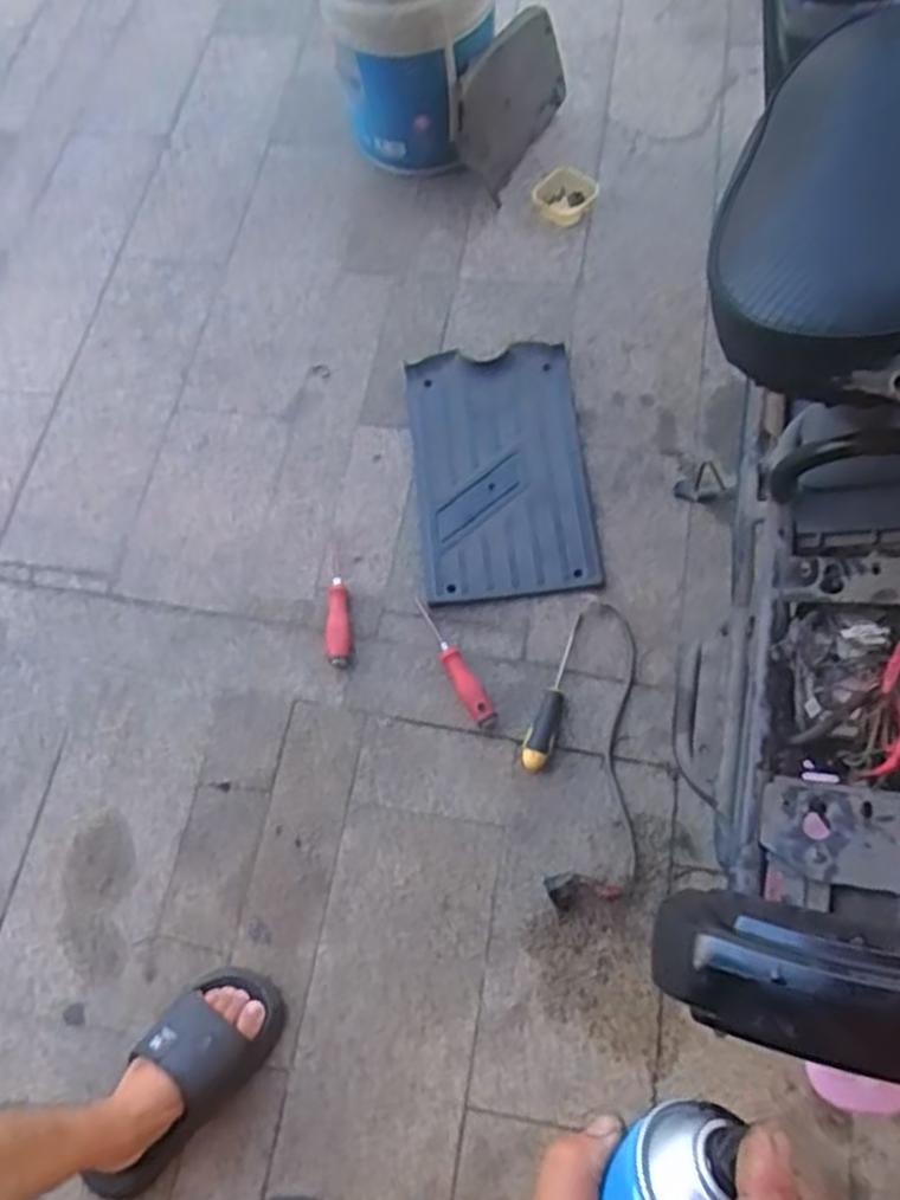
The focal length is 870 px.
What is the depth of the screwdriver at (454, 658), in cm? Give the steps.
Edges: (414, 602), (491, 724)
Real size parallel to the image plane ≈ 19.0 cm
Size in the image = √((491 − 414)² + (724 − 602)²) = 144 px
Depth = focal length × real size / size in the image = 870 × 19.0 / 144 = 114.8 cm
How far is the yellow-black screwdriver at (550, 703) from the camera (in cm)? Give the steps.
Edges: (583, 614), (521, 763)
Real size parallel to the image plane ≈ 20.4 cm
Size in the image = √((583 − 521)² + (763 − 614)²) = 161 px
Depth = focal length × real size / size in the image = 870 × 20.4 / 161 = 110.2 cm
